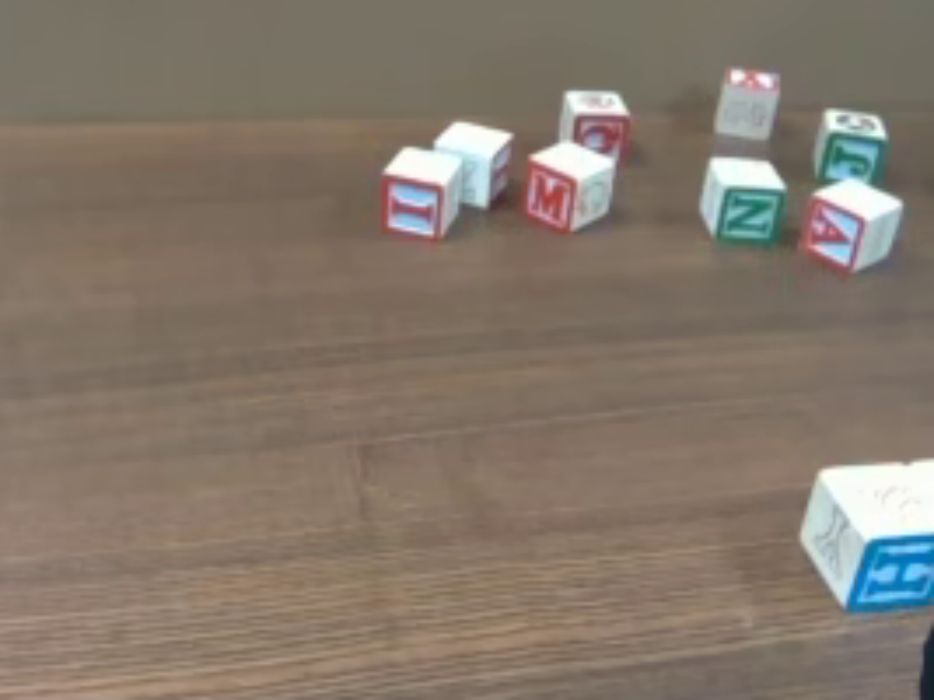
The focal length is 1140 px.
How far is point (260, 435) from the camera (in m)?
0.40
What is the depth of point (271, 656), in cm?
31.3
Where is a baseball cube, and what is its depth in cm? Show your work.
Pixel: (568, 173)
Opposite edges: (564, 228), (574, 145)
Size in the image = √((574 − 564)² + (228 − 145)²) = 84 px
Physical size ≈ 3.9 cm
Depth = focal length × physical size ÷ size in the image = 1140 × 3.9 ÷ 84 = 52.9 cm
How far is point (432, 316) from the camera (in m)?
0.47
